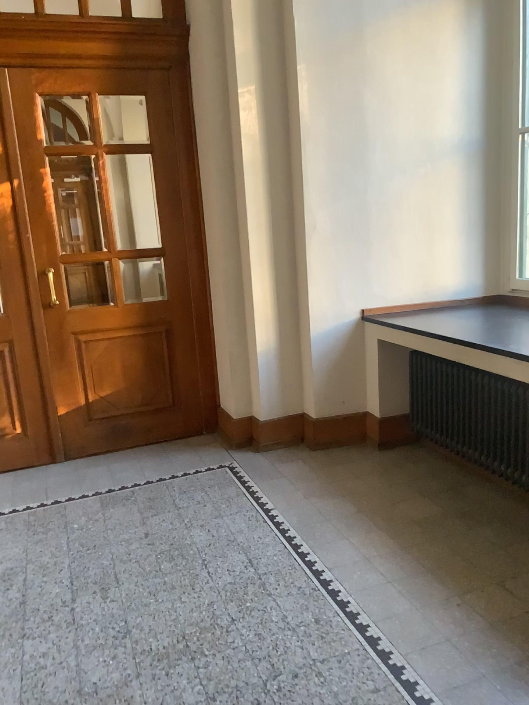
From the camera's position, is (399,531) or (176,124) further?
(176,124)

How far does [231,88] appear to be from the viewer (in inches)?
146

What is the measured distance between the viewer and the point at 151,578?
2.67 metres

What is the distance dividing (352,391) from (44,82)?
9.39 feet

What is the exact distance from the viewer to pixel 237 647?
220cm

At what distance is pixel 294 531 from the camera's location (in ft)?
9.85

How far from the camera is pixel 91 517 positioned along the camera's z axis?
328 cm

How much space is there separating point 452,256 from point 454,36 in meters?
1.40

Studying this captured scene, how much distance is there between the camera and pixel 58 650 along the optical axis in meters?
2.25

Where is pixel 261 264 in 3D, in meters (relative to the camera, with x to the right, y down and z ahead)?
(-0.01, -0.54, 3.95)

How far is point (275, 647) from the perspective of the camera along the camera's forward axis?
2.19 m

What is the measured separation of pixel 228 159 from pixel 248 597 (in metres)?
2.67

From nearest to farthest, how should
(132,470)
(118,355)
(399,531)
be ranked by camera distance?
(399,531) → (132,470) → (118,355)

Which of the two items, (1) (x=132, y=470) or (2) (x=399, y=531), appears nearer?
(2) (x=399, y=531)

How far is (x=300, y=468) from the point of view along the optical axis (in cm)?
378

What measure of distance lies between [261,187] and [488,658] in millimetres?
2901

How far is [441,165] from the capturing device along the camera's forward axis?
3926 mm

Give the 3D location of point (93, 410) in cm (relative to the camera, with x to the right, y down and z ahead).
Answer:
(-122, 47, 423)

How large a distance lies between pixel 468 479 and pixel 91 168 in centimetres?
310

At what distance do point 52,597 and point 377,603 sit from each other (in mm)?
1402

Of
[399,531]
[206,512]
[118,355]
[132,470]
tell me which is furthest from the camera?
[118,355]

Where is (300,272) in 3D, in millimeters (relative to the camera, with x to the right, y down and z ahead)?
(244, -476, 3883)

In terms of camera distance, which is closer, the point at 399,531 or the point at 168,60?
the point at 399,531
